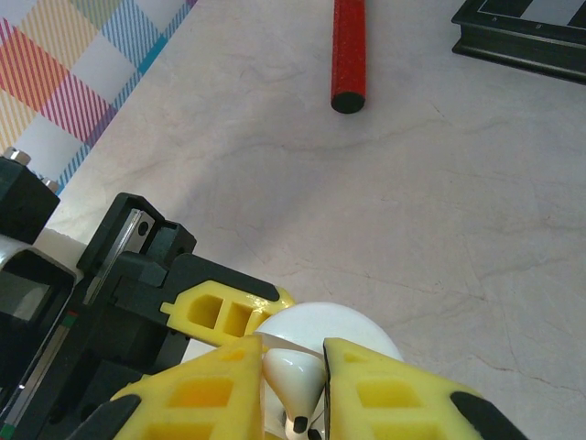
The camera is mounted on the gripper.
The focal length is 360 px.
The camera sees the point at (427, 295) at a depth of 0.313 metres.
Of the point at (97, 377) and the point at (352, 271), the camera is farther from the point at (352, 271).
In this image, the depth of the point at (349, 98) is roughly 0.402 metres.
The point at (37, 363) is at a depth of 0.115 metres.
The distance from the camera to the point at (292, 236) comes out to 0.390 metres.
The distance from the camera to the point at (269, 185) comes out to 0.430 metres.
